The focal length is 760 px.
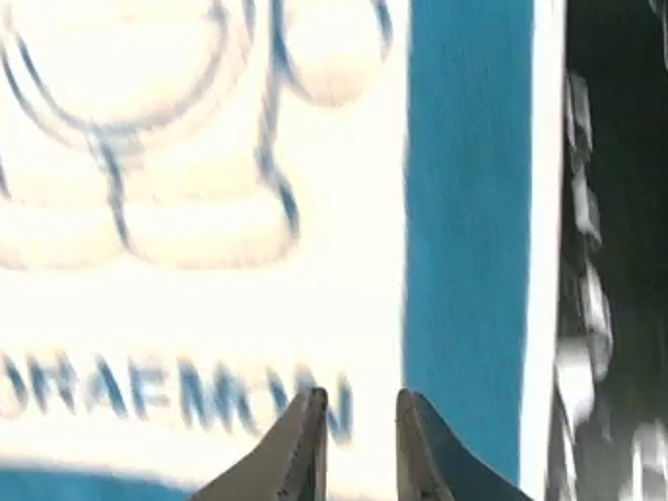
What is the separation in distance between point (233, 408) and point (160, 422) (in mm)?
39

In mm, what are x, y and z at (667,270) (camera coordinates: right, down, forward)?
(114, 7, 254)

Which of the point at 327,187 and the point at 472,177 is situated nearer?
the point at 472,177

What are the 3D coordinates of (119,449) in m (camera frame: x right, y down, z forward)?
(-0.099, 0.093, 0.351)

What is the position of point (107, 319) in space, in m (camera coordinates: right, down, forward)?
(-0.102, 0.032, 0.347)

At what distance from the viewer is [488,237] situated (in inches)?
10.91

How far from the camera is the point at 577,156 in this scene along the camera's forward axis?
26.4 cm

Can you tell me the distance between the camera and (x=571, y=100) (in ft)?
0.866

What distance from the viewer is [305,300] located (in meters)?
0.309

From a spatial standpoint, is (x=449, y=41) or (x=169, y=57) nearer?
(x=449, y=41)

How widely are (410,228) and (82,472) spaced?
0.202 meters

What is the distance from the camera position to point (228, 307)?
323 mm

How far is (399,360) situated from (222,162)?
0.109 meters

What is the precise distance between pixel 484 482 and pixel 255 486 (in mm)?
29

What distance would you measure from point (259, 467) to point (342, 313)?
0.203 meters

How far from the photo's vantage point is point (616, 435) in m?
0.263

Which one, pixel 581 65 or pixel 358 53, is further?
pixel 358 53

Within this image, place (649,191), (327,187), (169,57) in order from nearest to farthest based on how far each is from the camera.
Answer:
(649,191)
(327,187)
(169,57)

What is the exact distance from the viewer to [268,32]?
30.6 cm

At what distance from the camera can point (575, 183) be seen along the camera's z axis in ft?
0.869

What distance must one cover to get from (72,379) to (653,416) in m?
0.255

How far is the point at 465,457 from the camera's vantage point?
10.4 centimetres

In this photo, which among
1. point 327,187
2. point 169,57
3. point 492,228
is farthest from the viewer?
point 169,57
